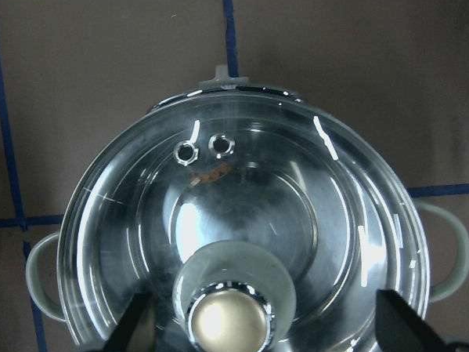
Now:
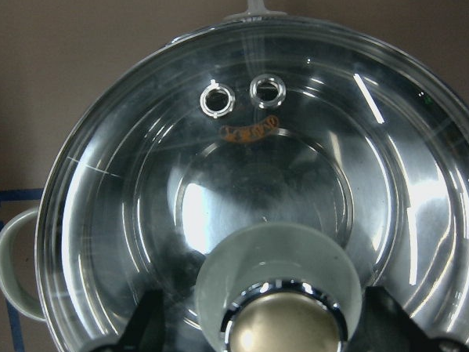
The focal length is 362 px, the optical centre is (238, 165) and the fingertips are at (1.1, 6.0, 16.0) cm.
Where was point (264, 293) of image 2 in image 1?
[218, 289]
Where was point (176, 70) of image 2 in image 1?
[160, 127]
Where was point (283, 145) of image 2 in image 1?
[256, 177]
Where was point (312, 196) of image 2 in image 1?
[283, 217]
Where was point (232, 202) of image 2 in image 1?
[216, 224]
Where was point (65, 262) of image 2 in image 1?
[79, 274]
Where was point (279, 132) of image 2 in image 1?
[250, 165]
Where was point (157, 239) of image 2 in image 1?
[155, 253]
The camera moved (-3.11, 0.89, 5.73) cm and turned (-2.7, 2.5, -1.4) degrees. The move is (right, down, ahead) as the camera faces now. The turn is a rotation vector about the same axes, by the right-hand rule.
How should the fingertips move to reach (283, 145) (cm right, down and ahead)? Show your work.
Same point in image 1: (256, 177)
Lens distortion: small
Without the rotation = (256, 177) rotated by (2.7, -2.5, 1.4) degrees = (240, 160)
Disparity in x = 240 − 283 = -43 px
Pixels from centre = 240 − 238 = 2 px
Depth = (focal length × move right − pixels from centre × move ahead) ÷ disparity = (362 × (-3.11) − 2 × 5.73) ÷ (-43) = (-1125.82 − 11.46) ÷ (-43) = -1137.28 ÷ (-43) = 26.4 cm
Right of the camera = (x − centre x) × depth ÷ focal length = (283 − 238) × 26.4 ÷ 362 = 3.3 cm
Down from the camera = (y − centre y) × depth ÷ focal length = (145 − 165) × 26.4 ÷ 362 = -1.5 cm
Offset = (right, down, depth) − fingertips = (3.3, -1.5, 26.4) − (1.1, 6.0, 16.0) = (2.2, -7.5, 10.4) cm
If I closed now, would that point be between the fingertips? no
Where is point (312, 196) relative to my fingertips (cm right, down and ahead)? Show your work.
Same point in image 1: (283, 217)
Lens distortion: small
Without the rotation = (283, 217) rotated by (2.7, -2.5, 1.4) degrees = (266, 200)
Disparity in x = 266 − 312 = -46 px
Pixels from centre = 266 − 238 = 28 px
Depth = (focal length × move right − pixels from centre × move ahead) ÷ disparity = (362 × (-3.11) − 28 × 5.73) ÷ (-46) = (-1125.82 − 160.44) ÷ (-46) = -1286.26 ÷ (-46) = 28.0 cm
Right of the camera = (x − centre x) × depth ÷ focal length = (312 − 238) × 28.0 ÷ 362 = 5.7 cm
Down from the camera = (y − centre y) × depth ÷ focal length = (196 − 165) × 28.0 ÷ 362 = 2.4 cm
Offset = (right, down, depth) − fingertips = (5.7, 2.4, 28.0) − (1.1, 6.0, 16.0) = (4.6, -3.6, 12.0) cm
If I closed now, would that point be between the fingertips? no
